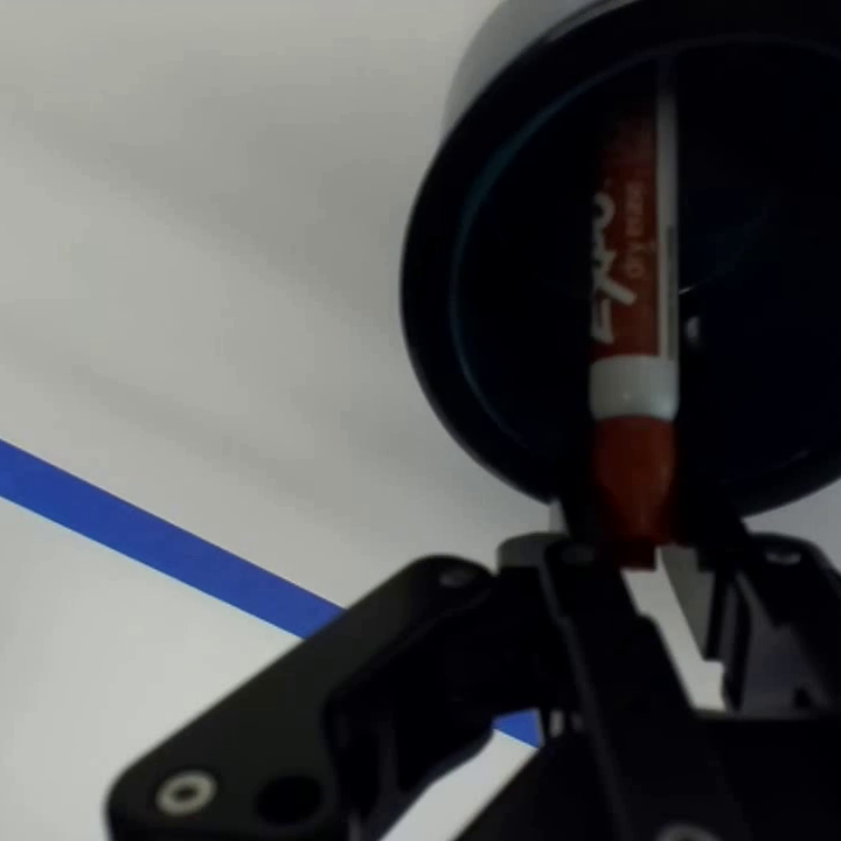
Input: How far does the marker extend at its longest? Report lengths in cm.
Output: About 8.0 cm
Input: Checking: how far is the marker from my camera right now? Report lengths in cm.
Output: About 14.3 cm
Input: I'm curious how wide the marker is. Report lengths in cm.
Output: About 1.4 cm
